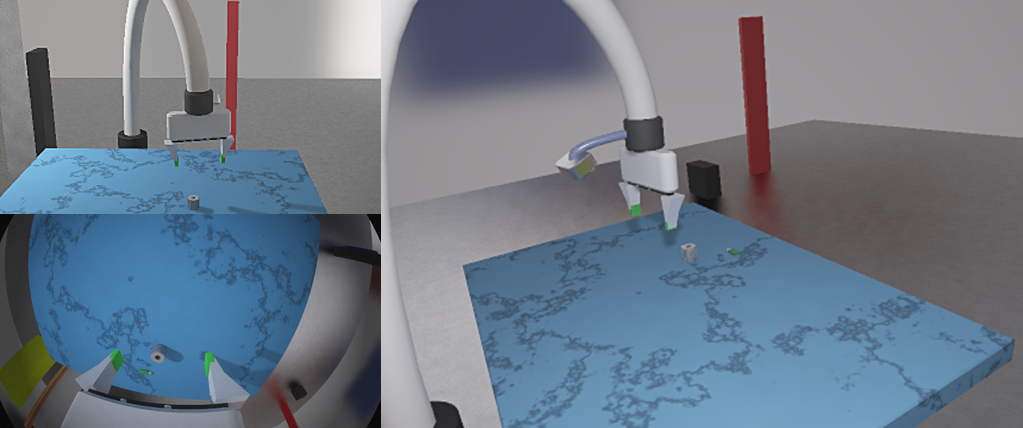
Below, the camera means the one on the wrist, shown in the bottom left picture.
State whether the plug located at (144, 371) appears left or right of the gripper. Easy: left.
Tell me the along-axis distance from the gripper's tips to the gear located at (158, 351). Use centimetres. 5.7 centimetres more.
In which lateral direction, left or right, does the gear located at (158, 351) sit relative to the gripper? My answer: left.
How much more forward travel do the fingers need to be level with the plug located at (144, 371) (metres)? Approximately 0.069 metres.
